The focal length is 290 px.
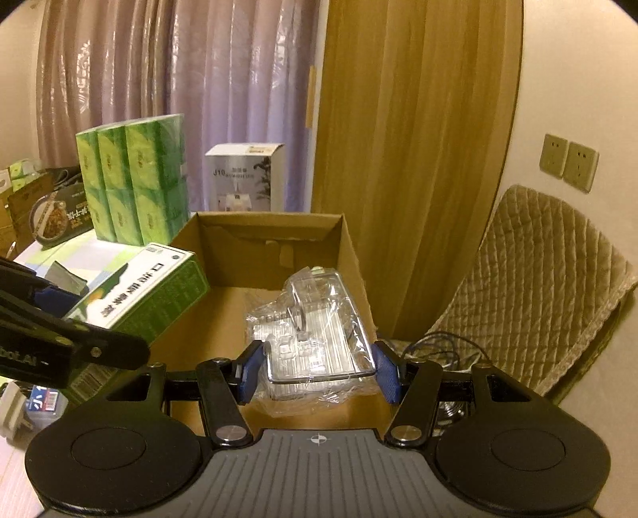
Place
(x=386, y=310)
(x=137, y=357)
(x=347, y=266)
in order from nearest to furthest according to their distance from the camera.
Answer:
(x=137, y=357) < (x=347, y=266) < (x=386, y=310)

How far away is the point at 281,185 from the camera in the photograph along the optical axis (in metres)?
0.57

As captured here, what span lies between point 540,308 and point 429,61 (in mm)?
578

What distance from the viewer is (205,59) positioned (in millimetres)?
1133

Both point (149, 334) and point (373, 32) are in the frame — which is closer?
point (149, 334)

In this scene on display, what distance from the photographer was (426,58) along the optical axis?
1.675 ft

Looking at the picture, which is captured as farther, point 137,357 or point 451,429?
point 137,357

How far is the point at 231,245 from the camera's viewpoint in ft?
1.38

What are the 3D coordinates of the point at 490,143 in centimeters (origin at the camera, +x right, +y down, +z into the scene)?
(44.3, -34.0, 62.0)

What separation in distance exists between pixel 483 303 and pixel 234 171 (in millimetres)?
626

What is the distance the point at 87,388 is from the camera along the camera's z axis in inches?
4.56

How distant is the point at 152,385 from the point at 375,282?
0.80 metres

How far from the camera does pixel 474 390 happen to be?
7.2cm

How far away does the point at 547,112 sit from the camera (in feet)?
1.47

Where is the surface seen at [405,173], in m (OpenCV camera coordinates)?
(0.211, -0.248, 0.669)

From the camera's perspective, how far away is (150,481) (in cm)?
3.8

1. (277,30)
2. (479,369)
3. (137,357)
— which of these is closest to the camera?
(479,369)

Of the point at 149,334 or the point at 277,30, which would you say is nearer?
the point at 149,334

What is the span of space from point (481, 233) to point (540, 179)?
0.876 feet

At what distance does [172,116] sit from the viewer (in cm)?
43.5

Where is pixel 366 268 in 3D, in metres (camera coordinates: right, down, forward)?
(0.135, -0.022, 0.817)

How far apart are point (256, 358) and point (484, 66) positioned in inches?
31.20

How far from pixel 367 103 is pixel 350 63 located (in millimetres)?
101
